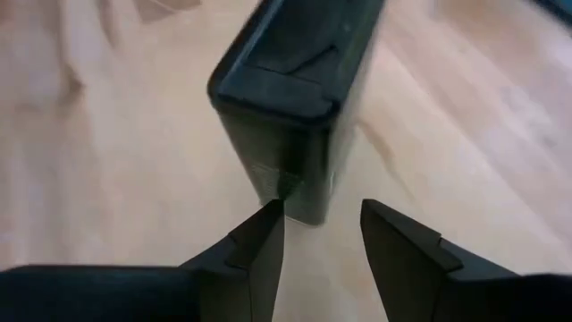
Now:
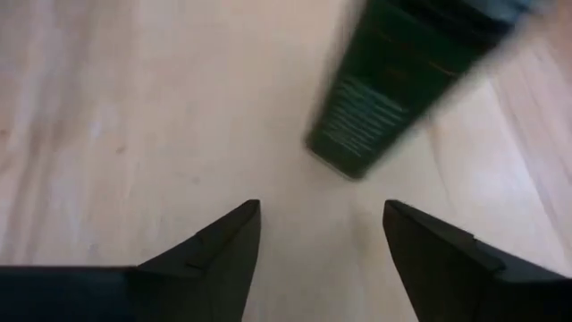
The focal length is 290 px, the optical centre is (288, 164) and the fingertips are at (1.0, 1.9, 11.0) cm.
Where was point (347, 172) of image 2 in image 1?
[307, 222]
